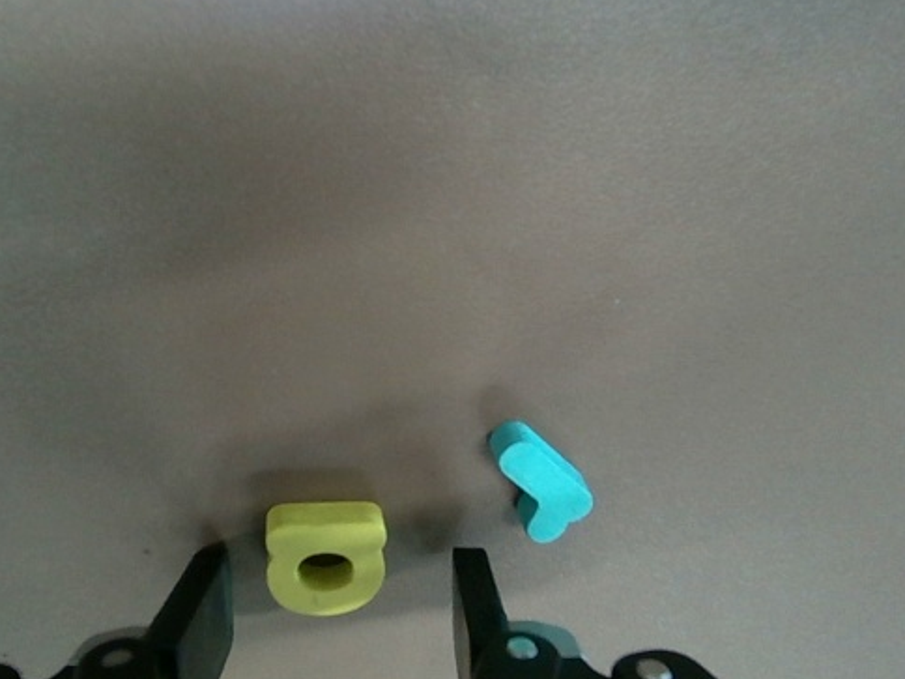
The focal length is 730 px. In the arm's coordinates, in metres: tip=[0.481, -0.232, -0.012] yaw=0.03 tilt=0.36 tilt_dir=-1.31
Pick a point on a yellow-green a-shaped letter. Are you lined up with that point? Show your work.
Yellow-green a-shaped letter: at (326, 558)
Going straight down, the gripper lands at: (341, 588)
Offset right in the picture: about -0.003 m
Offset up in the picture: about 0.014 m
Picture right, in the arm's axes = (cos(yaw), sin(yaw)) = (cos(0.03), sin(0.03)) = (1.000, 0.030)
Picture up, in the arm's axes = (-sin(yaw), cos(yaw)) = (-0.030, 1.000)
Move = offset right * picture right + offset up * picture up = -0.003 * (1.000, 0.030) + 0.014 * (-0.030, 1.000) = (-0.003, 0.014) m
Target = tip + move = (0.481, -0.232) + (-0.003, 0.014) = (0.478, -0.218) m
Distance to move = sqrt((-0.003)^2 + 0.014^2) = 0.014 m
Lined up (within 0.02 m)? 0.014 < 0.02, so yes
